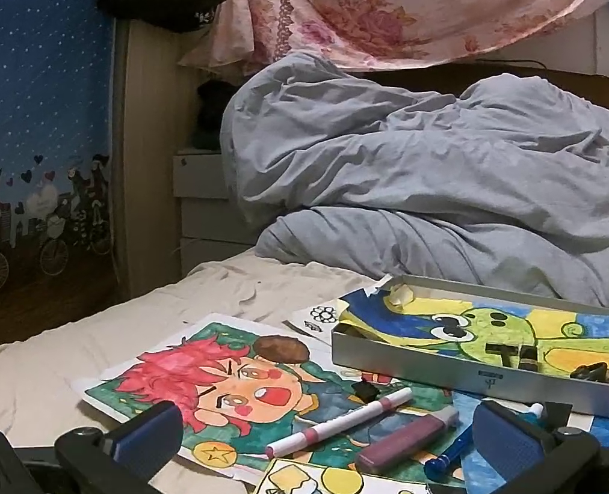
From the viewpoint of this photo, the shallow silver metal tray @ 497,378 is 370 millimeters away.
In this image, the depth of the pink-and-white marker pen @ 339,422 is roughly 331 millimeters.
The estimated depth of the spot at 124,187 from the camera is 1185 millimeters.
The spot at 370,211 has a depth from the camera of 780 millimeters.
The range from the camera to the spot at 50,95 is 883 millimeters.
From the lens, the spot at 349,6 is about 1209 millimeters away.
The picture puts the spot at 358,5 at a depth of 1196 millimeters.
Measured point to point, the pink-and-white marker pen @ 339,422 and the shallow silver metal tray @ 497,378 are 156 millimeters apart.
